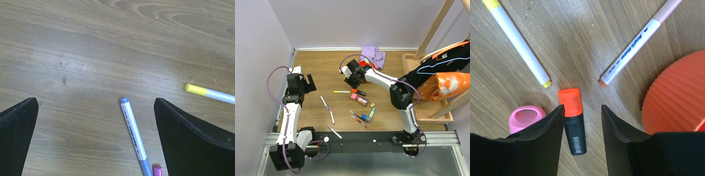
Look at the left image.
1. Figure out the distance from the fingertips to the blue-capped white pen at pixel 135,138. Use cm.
17.4 cm
